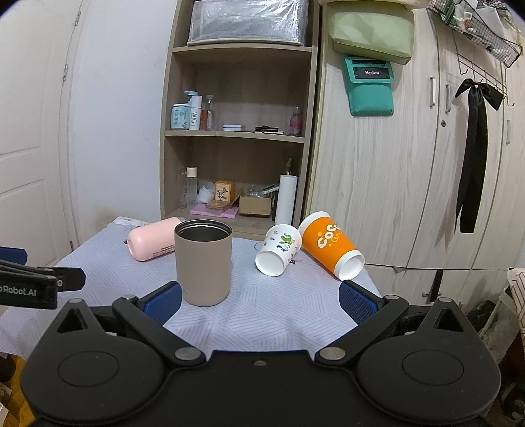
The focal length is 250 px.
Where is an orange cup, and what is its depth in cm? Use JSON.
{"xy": [325, 242], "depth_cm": 43.1}
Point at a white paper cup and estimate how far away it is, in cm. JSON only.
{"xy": [281, 243], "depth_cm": 40.5}
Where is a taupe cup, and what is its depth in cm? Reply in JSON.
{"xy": [203, 242], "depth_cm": 27.4}
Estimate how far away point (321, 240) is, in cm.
43.8
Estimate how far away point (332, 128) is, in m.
0.617
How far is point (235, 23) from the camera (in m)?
0.555
